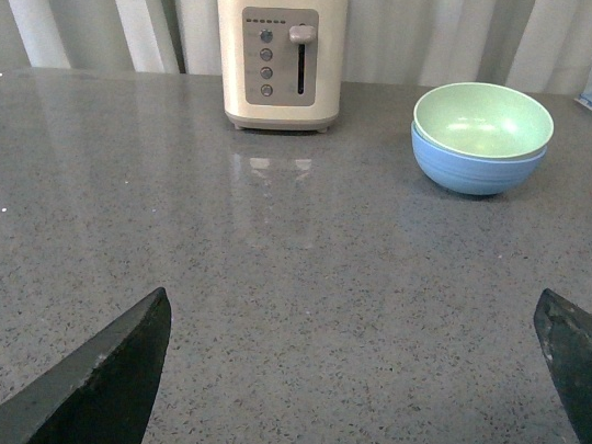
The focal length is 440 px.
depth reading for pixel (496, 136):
483 millimetres
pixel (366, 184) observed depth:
462 millimetres
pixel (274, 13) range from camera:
473 millimetres
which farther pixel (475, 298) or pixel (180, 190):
pixel (180, 190)
